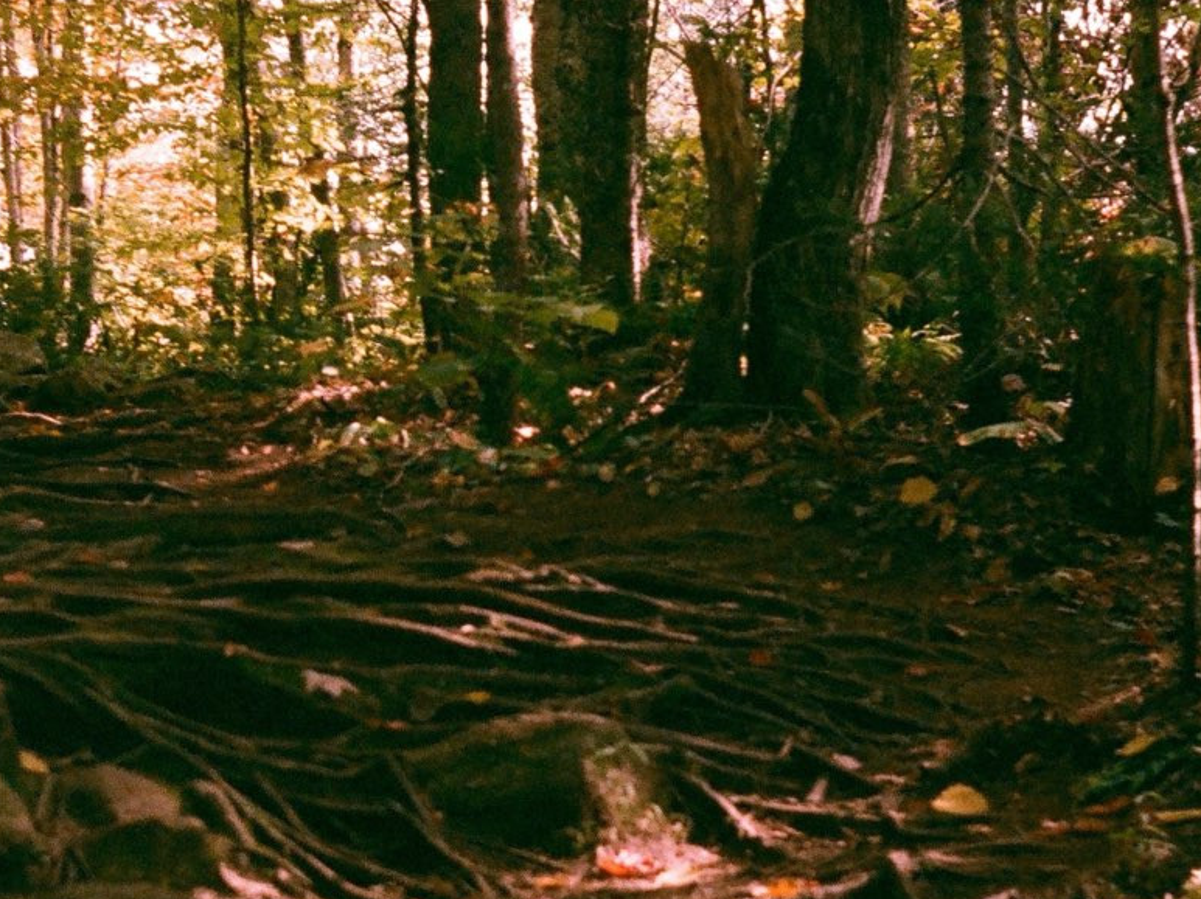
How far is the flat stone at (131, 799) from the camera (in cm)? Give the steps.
Edge pixels: (58, 797), (181, 797)
Actual size: about 36.8 cm
Size in the image = 181 - 58 = 123 px
Focal length: about 1940 px
Distance from the camera = focal length * actual size / size in the image = 1940 * 36.8 / 123 = 580.4 cm
